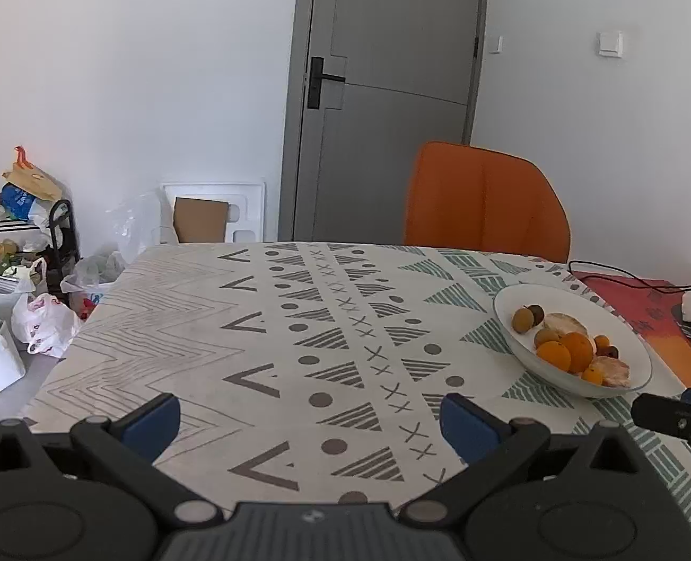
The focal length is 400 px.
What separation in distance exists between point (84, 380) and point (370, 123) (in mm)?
1647

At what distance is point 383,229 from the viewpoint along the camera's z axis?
189.7 cm

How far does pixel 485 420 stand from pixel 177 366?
0.27 meters

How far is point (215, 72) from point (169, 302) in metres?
1.42

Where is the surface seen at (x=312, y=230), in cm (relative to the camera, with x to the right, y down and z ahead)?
(-15.4, -23.6, 183.0)

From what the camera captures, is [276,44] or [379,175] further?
[379,175]

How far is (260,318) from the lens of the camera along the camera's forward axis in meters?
0.39

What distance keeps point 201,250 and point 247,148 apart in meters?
1.23

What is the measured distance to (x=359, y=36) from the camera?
4.874 ft

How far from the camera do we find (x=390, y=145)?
1.74 metres

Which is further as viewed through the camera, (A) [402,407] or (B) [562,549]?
(A) [402,407]

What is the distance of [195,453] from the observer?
0.761ft

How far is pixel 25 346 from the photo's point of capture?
117.8cm

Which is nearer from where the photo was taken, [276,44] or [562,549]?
[562,549]

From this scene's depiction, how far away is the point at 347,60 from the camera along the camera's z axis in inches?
60.08

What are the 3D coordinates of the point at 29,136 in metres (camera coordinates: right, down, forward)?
(-1.430, -0.700, 1.293)

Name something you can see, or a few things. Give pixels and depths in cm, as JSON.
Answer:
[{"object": "bowl", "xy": [517, 300], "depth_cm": 44.8}]

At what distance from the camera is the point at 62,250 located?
1440 mm
